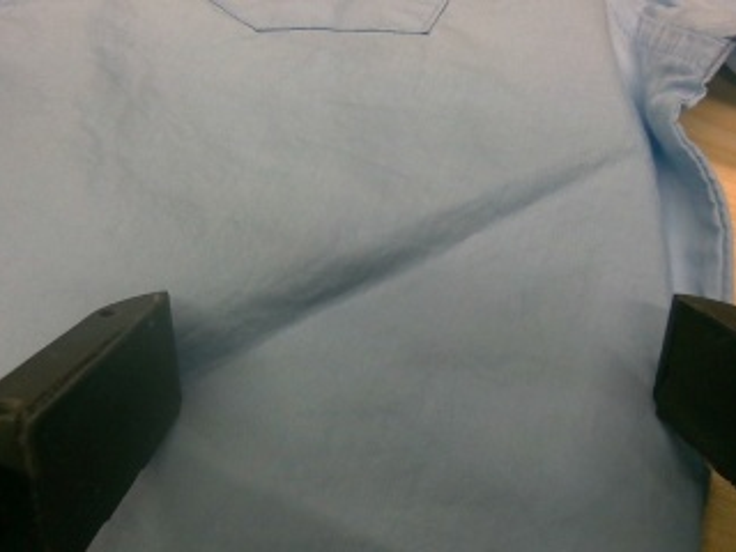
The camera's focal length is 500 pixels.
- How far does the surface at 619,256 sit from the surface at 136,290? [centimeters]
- 9.1 centimeters
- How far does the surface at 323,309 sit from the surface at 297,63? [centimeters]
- 7.9 centimeters
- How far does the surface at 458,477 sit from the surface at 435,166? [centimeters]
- 6.0 centimeters
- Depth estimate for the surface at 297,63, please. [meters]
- 0.136 meters
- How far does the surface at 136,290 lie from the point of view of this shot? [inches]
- 3.6 inches
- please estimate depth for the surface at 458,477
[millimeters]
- 79 millimeters
